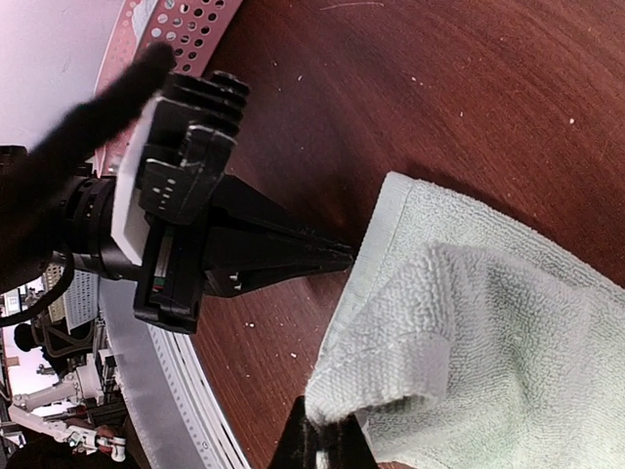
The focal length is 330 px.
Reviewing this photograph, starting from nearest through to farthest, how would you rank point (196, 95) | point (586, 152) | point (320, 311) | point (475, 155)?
point (196, 95), point (586, 152), point (475, 155), point (320, 311)

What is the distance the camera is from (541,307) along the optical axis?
11.2 cm

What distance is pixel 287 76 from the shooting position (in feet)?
0.729

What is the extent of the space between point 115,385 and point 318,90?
97.6 cm

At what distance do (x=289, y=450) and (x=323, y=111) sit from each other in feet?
0.610

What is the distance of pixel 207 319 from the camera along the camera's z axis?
0.312 meters

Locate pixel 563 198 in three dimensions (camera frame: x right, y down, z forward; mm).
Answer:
(103, -14, 111)

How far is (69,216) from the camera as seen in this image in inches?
5.62

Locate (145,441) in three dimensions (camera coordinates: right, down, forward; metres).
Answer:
(-0.396, 0.479, 0.585)

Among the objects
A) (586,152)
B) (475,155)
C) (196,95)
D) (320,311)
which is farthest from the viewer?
(320,311)

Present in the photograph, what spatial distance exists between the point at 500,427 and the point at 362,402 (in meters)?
0.094

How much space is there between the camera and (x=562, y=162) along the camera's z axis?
111 millimetres

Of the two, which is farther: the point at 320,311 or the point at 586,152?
the point at 320,311

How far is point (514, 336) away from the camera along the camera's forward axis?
4.66 inches

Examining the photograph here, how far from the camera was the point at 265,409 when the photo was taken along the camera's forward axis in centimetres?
25.5

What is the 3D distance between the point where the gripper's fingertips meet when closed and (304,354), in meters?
0.130

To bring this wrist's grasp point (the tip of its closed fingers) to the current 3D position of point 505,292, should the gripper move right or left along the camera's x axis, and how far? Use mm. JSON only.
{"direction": "right", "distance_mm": 77}

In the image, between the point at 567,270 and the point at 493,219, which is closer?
the point at 567,270

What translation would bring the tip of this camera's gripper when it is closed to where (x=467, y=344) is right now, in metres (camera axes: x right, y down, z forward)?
(0.054, -0.013, 0.018)

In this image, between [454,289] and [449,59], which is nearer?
[454,289]

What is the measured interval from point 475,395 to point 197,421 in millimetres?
361

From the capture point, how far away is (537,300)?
113 mm

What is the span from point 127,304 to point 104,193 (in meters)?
0.474

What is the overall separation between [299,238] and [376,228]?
0.039 metres

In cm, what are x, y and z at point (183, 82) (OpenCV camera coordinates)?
(-3.6, -4.1, 7.9)

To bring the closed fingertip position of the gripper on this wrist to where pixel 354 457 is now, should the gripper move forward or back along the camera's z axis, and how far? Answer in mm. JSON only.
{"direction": "back", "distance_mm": 33}

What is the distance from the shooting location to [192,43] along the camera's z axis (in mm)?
272
